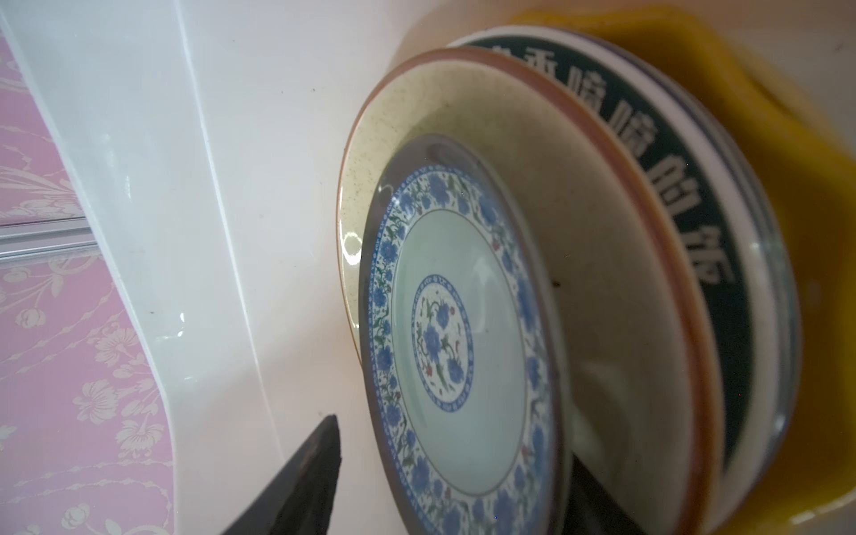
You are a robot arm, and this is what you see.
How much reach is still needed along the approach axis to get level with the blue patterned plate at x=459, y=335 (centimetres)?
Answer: 2.4 cm
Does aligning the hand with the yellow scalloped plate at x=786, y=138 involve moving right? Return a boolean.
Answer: true
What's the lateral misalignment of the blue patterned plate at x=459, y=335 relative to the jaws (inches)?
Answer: 0.5 in to the right
